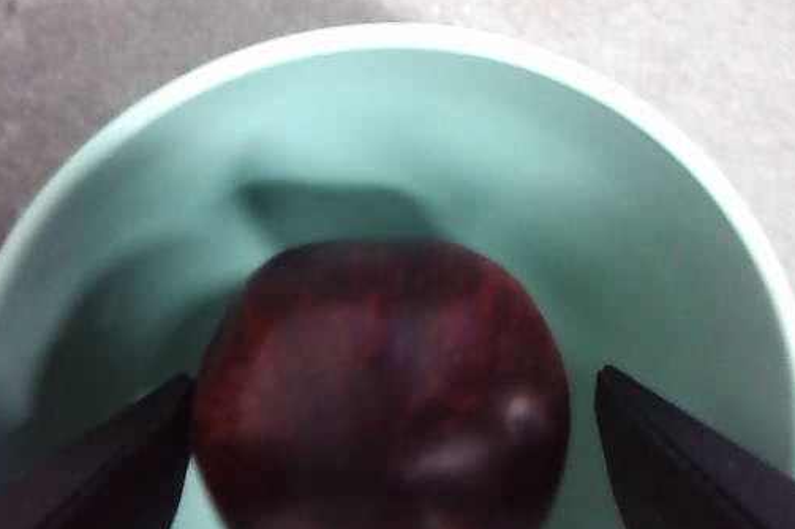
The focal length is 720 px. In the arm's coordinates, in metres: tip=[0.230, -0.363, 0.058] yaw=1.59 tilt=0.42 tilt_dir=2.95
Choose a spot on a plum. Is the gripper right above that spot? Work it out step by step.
Plum: pixel (380, 423)
Spot straight below the gripper: (404, 391)
Error right in the picture ≈ -0.006 m
Error up in the picture ≈ 0.001 m
Picture right, in the arm's axes = (cos(yaw), sin(yaw)) = (cos(1.59), sin(1.59)) = (-0.019, 1.000)
Picture up, in the arm's axes = (-sin(yaw), cos(yaw)) = (-1.000, -0.019)
Move = error right × picture right + error up × picture up = -0.006 × (-0.019, 1.000) + 0.001 × (-1.000, -0.019) = (-0.001, -0.006) m
Target = tip + move = (0.230, -0.363) + (-0.001, -0.006) = (0.229, -0.369) m
Length of the move = √((-0.001)² + (-0.006)²) = 0.006 m
Lined up (within 0.02 m)? 0.006 < 0.02, so yes
